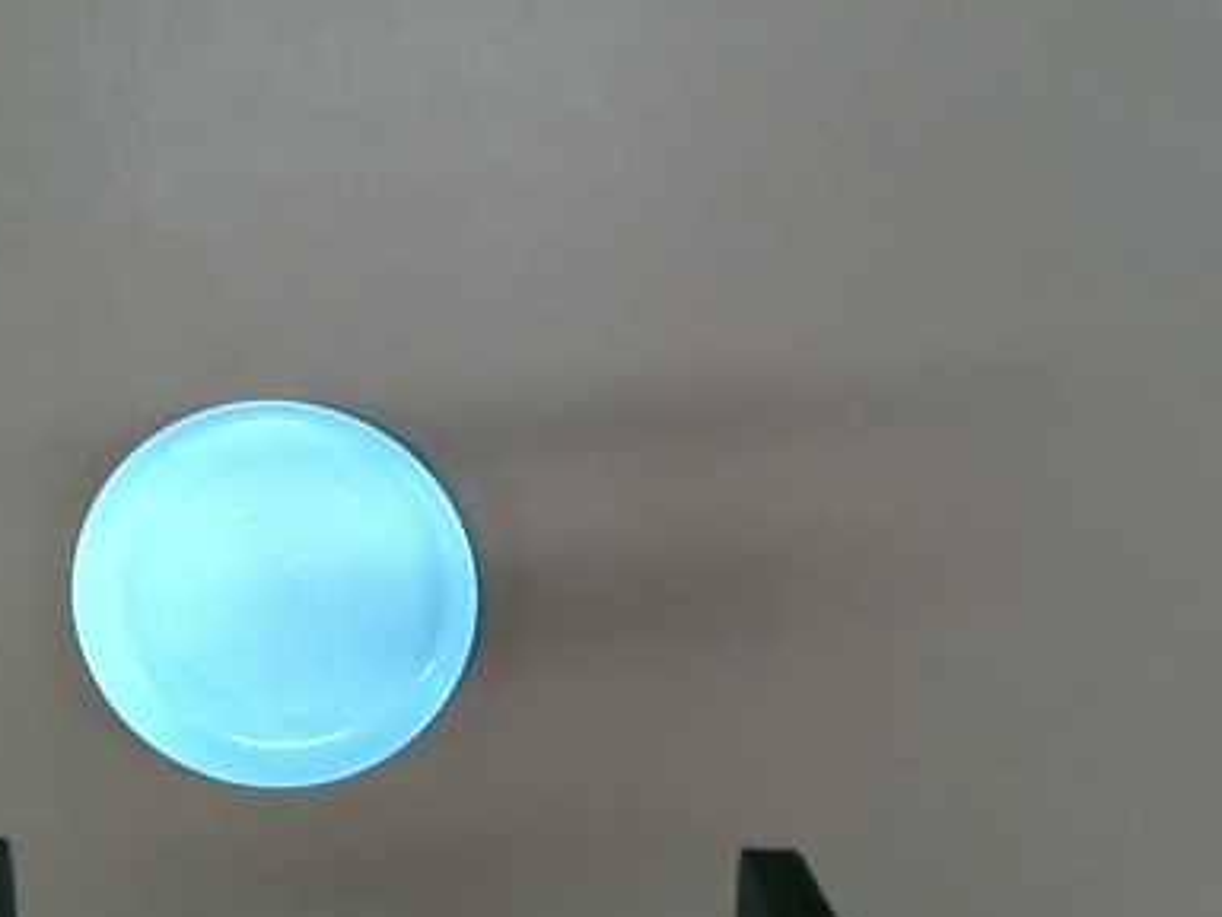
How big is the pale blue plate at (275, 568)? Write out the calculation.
Real size ≈ 18.7 cm
Edge pixels: (74, 593), (475, 593)
Size in the image = 475 - 74 = 401 px
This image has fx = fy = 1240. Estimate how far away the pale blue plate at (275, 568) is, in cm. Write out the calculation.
Depth = focal length × real size / size in the image = 1240 × 18.7 / 401 = 57.8 cm
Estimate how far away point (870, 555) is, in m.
0.583
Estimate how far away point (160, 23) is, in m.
0.537
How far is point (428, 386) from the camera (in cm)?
56.6
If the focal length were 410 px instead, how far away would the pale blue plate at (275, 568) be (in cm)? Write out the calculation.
Depth = focal length × real size / size in the image = 410 × 18.7 / 401 = 19.1 cm
